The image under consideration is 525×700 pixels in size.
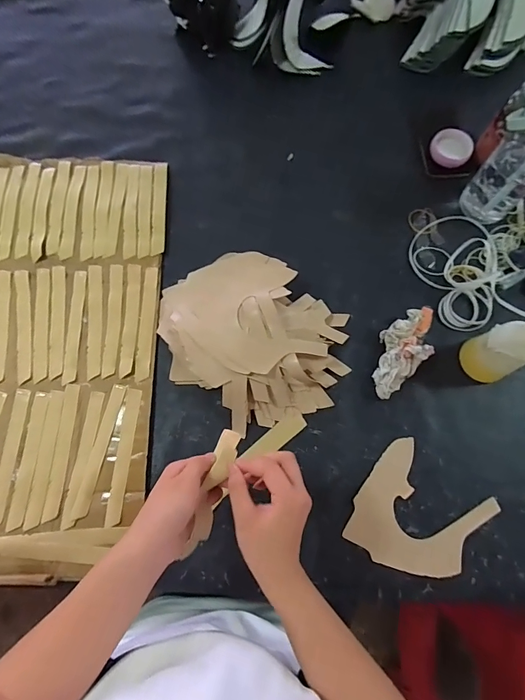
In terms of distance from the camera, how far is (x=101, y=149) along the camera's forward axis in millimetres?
651

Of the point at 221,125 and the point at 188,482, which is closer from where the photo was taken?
the point at 188,482

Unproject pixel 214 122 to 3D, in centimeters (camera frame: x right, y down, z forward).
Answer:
(-8.5, -39.7, 67.2)

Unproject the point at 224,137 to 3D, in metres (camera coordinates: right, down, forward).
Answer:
(-0.065, -0.363, 0.659)

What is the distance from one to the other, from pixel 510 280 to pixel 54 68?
895mm

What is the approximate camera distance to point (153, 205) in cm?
61.1

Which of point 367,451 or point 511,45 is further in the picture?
point 511,45

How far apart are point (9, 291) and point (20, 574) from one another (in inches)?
15.16

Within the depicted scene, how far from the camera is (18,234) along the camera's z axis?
1.925 feet

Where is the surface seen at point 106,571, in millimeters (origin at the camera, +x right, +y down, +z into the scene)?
(-136, 194, 326)

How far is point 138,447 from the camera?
0.505 m

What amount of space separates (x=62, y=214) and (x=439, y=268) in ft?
1.966

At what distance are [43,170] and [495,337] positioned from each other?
724 mm

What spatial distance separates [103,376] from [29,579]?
25.8 cm

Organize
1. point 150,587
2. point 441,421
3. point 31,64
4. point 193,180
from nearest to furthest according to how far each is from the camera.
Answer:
1. point 150,587
2. point 441,421
3. point 193,180
4. point 31,64

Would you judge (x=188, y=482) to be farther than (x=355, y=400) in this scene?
No

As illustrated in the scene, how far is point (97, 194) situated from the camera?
2.013 feet

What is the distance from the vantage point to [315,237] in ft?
2.028

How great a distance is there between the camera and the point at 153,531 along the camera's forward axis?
1.104ft

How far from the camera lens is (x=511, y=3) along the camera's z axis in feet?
2.170

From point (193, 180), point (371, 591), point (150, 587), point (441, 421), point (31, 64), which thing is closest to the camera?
point (150, 587)

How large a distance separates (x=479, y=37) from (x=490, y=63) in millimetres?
55

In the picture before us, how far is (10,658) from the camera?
0.310 metres
